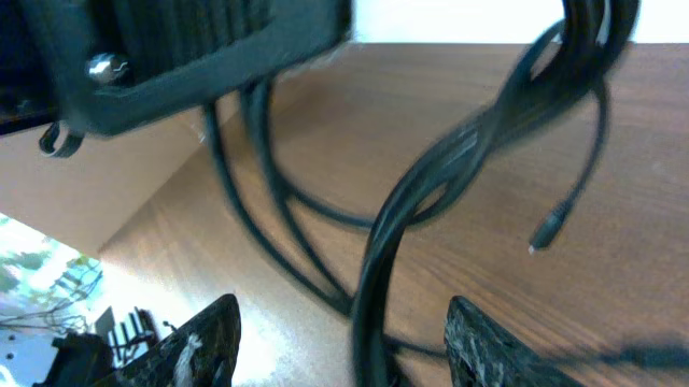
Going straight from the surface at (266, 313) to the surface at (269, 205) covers 20.8 cm.
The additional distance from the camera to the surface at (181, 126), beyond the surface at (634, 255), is 59.7 cm.
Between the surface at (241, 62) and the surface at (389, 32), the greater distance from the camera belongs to the surface at (389, 32).
